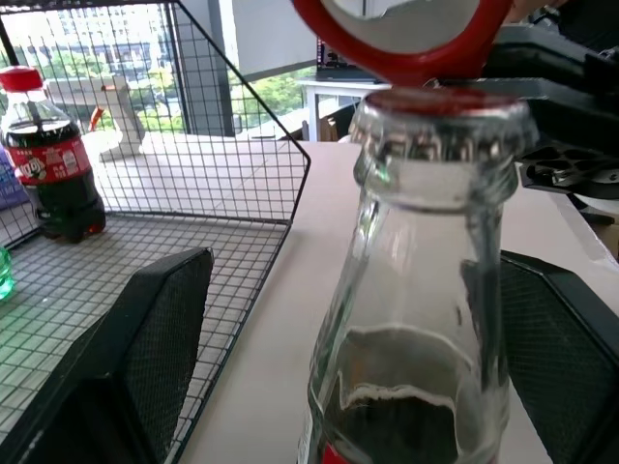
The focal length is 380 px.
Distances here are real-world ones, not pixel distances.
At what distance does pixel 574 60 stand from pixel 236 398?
20.5 centimetres

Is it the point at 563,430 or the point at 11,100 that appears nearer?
the point at 563,430

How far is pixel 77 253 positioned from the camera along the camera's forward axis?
0.330 metres

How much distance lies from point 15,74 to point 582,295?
0.365m

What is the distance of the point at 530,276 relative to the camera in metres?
0.076

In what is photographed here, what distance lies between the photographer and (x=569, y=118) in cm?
9.7

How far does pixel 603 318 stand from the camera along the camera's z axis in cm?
6.4

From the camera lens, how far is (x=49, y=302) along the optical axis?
27.3 cm

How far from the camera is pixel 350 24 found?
0.078 m

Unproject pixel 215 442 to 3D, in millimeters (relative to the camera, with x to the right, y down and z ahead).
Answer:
(-47, 101, 186)

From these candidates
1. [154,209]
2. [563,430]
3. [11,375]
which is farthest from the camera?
[154,209]

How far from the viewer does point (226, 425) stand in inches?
7.60

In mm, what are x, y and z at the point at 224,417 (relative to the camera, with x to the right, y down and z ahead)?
(-44, 94, 197)

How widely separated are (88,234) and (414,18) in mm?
359

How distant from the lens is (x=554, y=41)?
0.100m

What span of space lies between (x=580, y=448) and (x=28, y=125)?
37.1 centimetres

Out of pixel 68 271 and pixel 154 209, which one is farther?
pixel 154 209

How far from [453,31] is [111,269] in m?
0.309

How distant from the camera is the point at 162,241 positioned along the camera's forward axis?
1.134 ft

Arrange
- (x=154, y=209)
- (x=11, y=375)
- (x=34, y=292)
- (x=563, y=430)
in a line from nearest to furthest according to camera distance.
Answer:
1. (x=563, y=430)
2. (x=11, y=375)
3. (x=34, y=292)
4. (x=154, y=209)

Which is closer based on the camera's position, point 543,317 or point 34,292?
point 543,317

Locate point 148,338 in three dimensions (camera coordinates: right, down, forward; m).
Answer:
(-0.027, 0.017, 0.063)

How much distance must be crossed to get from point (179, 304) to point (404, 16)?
75 mm
